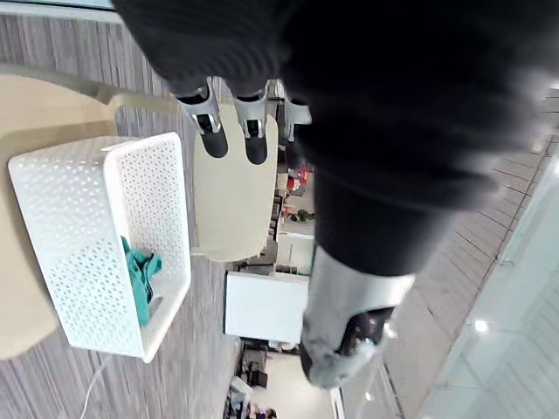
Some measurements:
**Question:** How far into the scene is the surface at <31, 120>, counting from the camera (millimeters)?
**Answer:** 336 mm

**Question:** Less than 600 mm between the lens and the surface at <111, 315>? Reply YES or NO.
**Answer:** YES

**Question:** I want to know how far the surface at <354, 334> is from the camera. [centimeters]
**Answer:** 7.1 cm

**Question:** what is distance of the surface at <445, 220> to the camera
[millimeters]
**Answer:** 54 mm

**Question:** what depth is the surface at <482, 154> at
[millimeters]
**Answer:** 47 mm

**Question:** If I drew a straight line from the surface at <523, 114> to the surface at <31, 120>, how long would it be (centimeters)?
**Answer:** 48.1 cm

